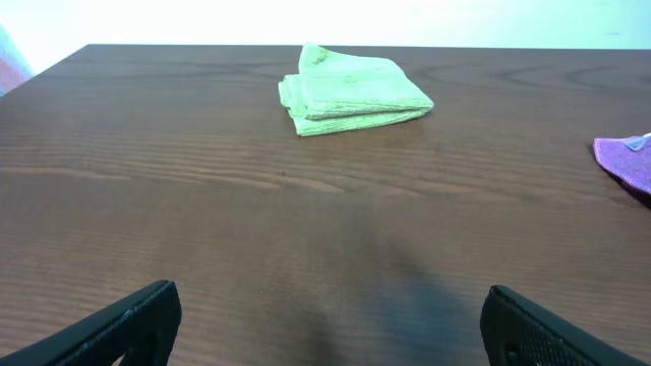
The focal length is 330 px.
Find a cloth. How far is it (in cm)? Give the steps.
Position in the image: (349, 92)
Edges: (280, 94), (405, 76)
Size in the image = √((405 - 280)² + (94 - 76)²) = 126 px
Real size ≈ 15.3 cm
Depth = focal length × real size / size in the image = 330 × 15.3 / 126 = 40.1 cm
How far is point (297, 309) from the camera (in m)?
0.231
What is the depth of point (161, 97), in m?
0.456
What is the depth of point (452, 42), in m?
0.571
